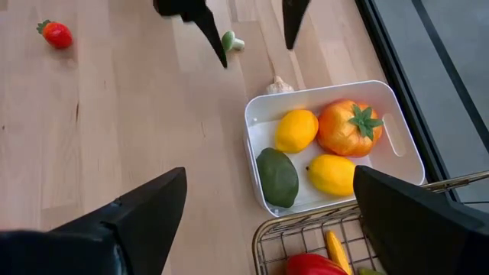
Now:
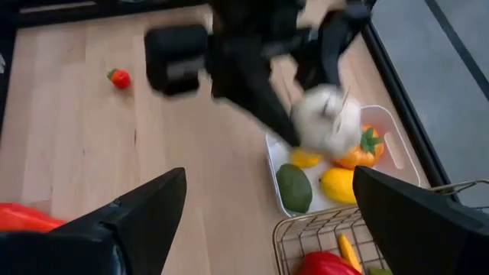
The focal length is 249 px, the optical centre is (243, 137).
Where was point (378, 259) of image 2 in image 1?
[369, 258]
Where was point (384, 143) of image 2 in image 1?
[382, 126]
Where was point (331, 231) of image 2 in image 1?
[318, 228]
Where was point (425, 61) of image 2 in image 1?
[403, 48]
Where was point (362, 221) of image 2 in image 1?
[354, 217]
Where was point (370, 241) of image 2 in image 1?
[361, 238]
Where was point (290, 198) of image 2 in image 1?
[273, 190]
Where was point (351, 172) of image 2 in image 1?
[345, 161]
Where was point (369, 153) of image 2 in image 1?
[366, 138]
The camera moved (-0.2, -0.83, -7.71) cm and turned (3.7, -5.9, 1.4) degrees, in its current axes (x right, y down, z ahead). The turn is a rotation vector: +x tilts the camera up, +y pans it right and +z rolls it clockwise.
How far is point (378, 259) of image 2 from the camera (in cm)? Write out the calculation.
Same point in image 1: (369, 258)
Lens distortion: small
Without the rotation = (369, 258) rotated by (-3.7, 5.9, -1.4) degrees = (412, 283)
Parallax in x = 412 − 378 = 34 px
Pixels from centre = 412 − 243 = 169 px
Depth = (focal length × move right − pixels from centre × move ahead) ÷ parallax = (249 × (-0.2) − 169 × (-7.71)) ÷ 34 = (-49.8 − (-1302.99)) ÷ 34 = 1253.19 ÷ 34 = 36.9 cm
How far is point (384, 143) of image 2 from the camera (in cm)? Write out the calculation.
Same point in image 1: (382, 126)
Lens distortion: small
Without the rotation = (382, 126) rotated by (-3.7, 5.9, -1.4) degrees = (417, 138)
Parallax in x = 417 − 384 = 33 px
Pixels from centre = 417 − 243 = 174 px
Depth = (focal length × move right − pixels from centre × move ahead) ÷ parallax = (249 × (-0.2) − 174 × (-7.71)) ÷ 33 = (-49.8 − (-1341.54)) ÷ 33 = 1291.74 ÷ 33 = 39.1 cm
